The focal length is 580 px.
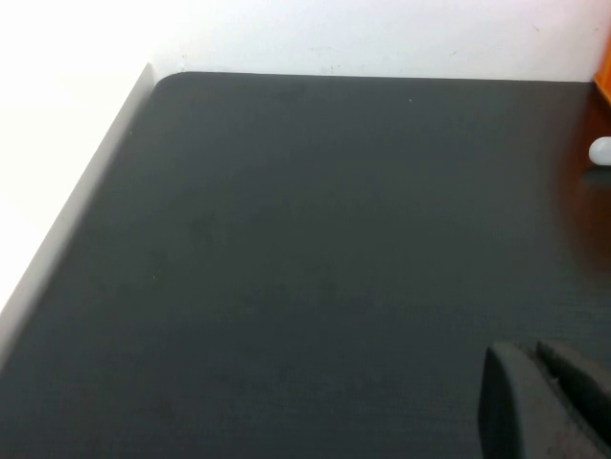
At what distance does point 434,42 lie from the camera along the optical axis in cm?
57.8

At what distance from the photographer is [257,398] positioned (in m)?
0.298

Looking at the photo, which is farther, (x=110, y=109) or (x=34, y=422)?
(x=110, y=109)

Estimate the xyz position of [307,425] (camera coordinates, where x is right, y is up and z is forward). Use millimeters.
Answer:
(1, -97, 286)

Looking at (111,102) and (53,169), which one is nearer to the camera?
(53,169)

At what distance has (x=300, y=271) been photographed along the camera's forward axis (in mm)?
370

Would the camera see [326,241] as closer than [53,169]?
Yes

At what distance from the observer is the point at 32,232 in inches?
15.79

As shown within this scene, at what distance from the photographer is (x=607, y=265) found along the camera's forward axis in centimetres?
37.8

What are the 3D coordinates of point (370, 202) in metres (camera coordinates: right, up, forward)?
(0.048, 0.020, 0.429)

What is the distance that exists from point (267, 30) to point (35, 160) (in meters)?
0.251

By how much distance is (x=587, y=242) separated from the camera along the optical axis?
396 millimetres

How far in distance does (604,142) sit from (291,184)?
0.824ft

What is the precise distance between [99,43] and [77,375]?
1.295 feet

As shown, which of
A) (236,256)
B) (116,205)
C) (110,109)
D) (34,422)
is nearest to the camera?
(34,422)

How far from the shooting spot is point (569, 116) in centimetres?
53.1

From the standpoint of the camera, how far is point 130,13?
0.571 meters

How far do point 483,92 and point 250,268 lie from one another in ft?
1.070

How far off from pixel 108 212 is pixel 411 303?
0.731 feet

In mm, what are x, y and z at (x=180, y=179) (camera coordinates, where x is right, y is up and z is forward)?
(-97, 39, 450)

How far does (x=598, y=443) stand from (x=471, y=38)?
0.554 m

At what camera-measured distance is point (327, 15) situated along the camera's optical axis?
0.566 meters

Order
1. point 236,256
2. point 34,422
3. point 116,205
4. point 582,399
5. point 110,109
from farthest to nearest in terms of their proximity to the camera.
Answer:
point 110,109 → point 116,205 → point 236,256 → point 34,422 → point 582,399
